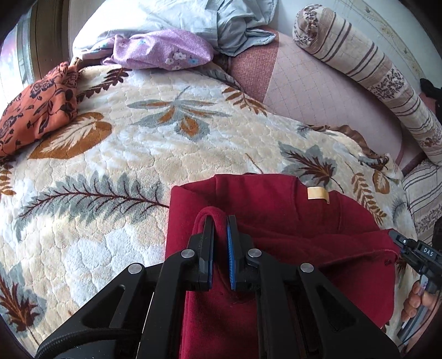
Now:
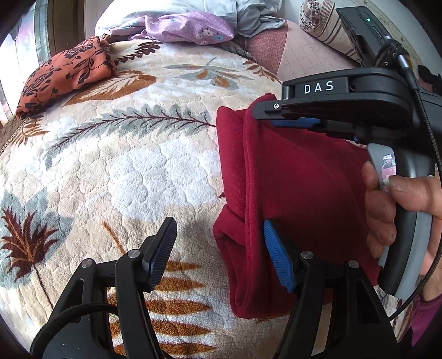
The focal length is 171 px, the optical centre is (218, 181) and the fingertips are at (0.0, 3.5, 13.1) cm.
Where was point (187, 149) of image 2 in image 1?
[132, 243]
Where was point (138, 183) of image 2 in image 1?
[88, 281]
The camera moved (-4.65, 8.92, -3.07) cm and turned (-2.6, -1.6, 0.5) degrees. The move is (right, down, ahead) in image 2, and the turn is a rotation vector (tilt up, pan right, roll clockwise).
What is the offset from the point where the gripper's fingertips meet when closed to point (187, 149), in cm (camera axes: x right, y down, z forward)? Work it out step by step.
Match in image 1: (132, 243)
Lens distortion: too large to triangulate
Depth by eye ≈ 17.8 cm
Right of the camera = (x − centre x) × depth / focal length = (187 − 218) × 17.8 / 171 = -3.2 cm
Down from the camera = (y − centre y) × depth / focal length = (149 − 181) × 17.8 / 171 = -3.3 cm
From the fingertips = (right, down, depth) − fingertips = (-3.2, -3.3, 17.8) − (0.0, 3.5, 13.1) = (-3.2, -6.8, 4.7) cm
Between the fingers? no
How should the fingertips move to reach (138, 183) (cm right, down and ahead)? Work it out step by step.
Match in image 1: (88, 281)
Lens distortion: too large to triangulate
Depth by eye ≈ 14.3 cm
Right of the camera ≈ -7.3 cm
Down from the camera ≈ 0.2 cm
From the fingertips = (right, down, depth) − fingertips = (-7.3, 0.2, 14.3) − (0.0, 3.5, 13.1) = (-7.3, -3.3, 1.2) cm
Between the fingers? no
